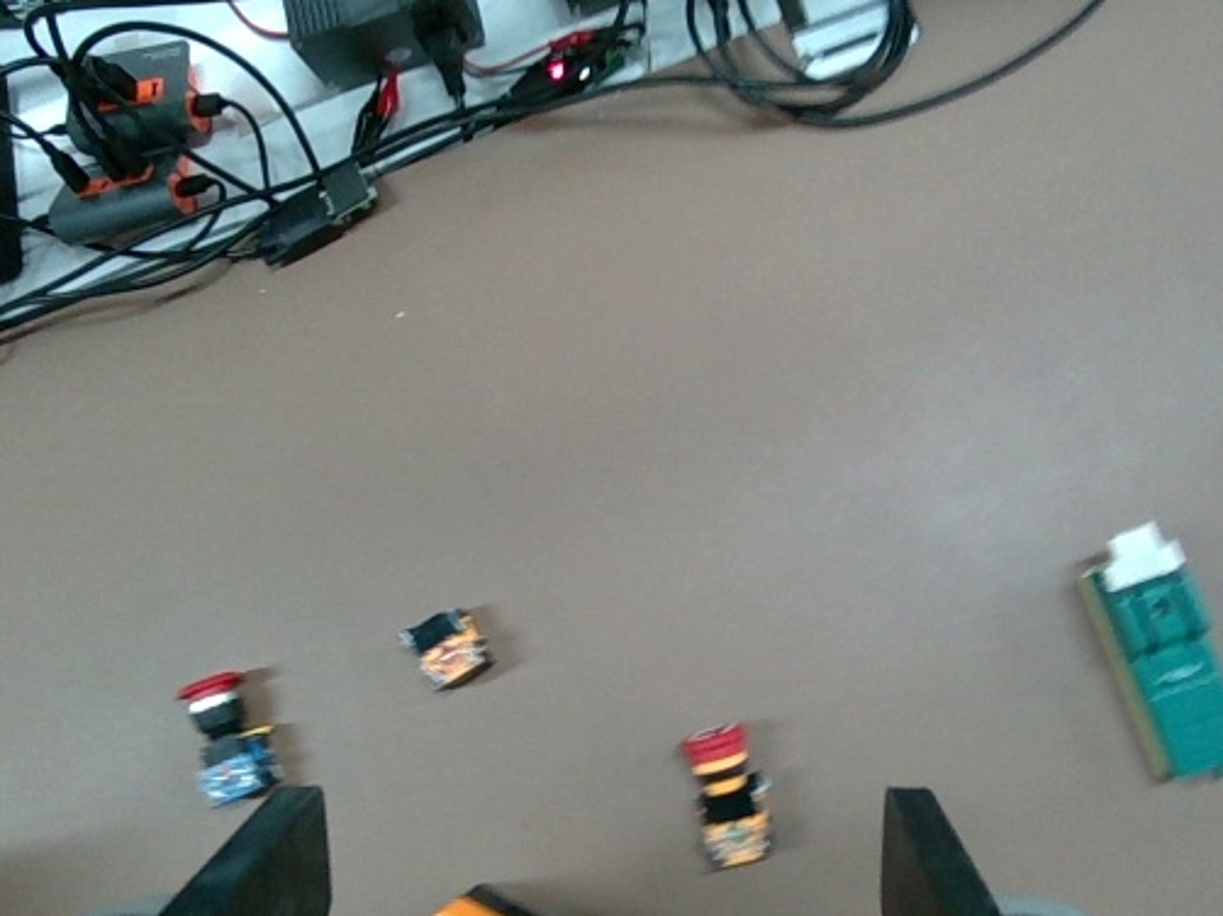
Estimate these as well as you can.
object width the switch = 5.6 cm
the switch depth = 50.8 cm
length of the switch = 13.8 cm
